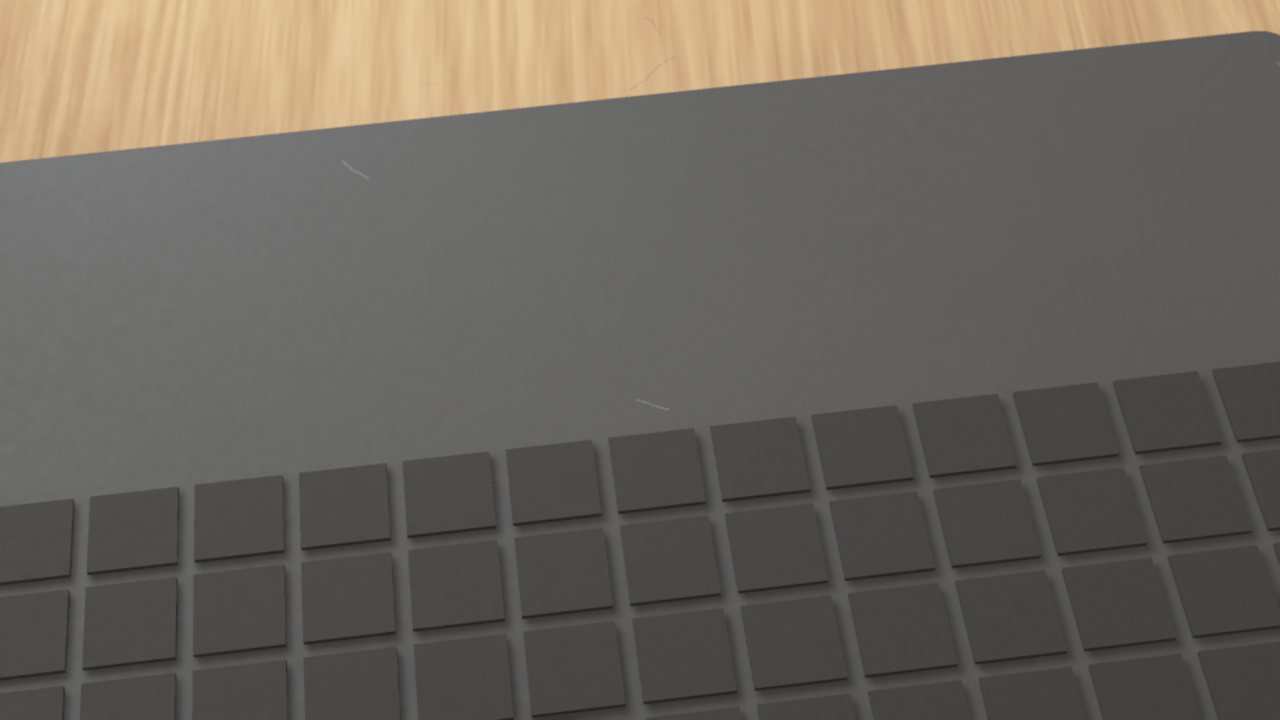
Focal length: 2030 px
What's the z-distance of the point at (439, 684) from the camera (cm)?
34.6 centimetres
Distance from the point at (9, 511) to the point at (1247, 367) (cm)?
23.0 centimetres
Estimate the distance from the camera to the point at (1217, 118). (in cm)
41.9 centimetres
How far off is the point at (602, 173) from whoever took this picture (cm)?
41.4 centimetres
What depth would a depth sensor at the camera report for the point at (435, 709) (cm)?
34.4 centimetres
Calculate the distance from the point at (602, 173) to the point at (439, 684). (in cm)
11.8 centimetres
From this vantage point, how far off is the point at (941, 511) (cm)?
36.4 centimetres
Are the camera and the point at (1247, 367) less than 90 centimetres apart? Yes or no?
yes
